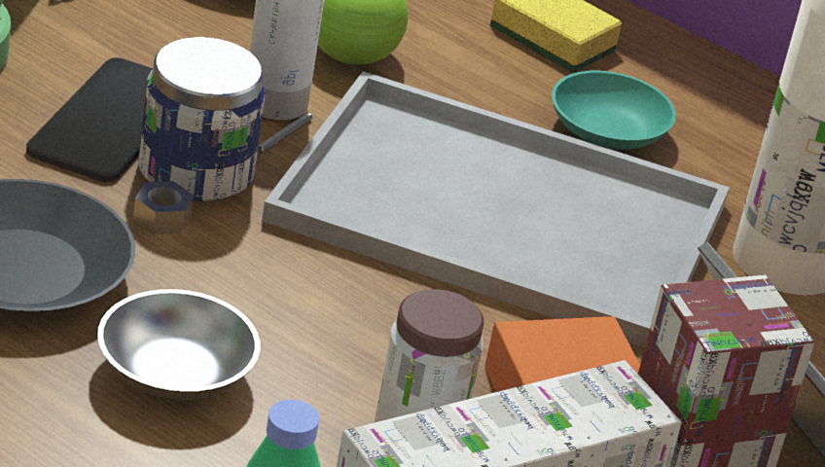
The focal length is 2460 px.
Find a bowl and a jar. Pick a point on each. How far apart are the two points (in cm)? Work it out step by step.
Bowl: at (612, 109), depth ≈ 206.3 cm
Jar: at (202, 118), depth ≈ 182.2 cm
Gap in the image plane ≈ 32.3 cm
Depth gap = 206.3 - 182.2 = 24.1 cm
Total distance = √(gap in the image plane² + depth gap²) = √(32.3² + 24.1²) = 40.3 cm
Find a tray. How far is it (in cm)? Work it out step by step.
Position in the image: (497, 205)
Edges: (309, 143), (695, 270)
Apparent size = √((695 - 309)² + (270 - 143)²) = 406 px
Real size ≈ 31.6 cm
Depth = focal length × real size / apparent size = 2460 × 31.6 / 406 = 191.5 cm
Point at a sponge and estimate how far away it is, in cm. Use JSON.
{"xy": [558, 29], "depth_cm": 210.4}
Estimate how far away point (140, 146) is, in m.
1.879
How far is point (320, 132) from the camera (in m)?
1.941
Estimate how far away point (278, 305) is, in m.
1.781
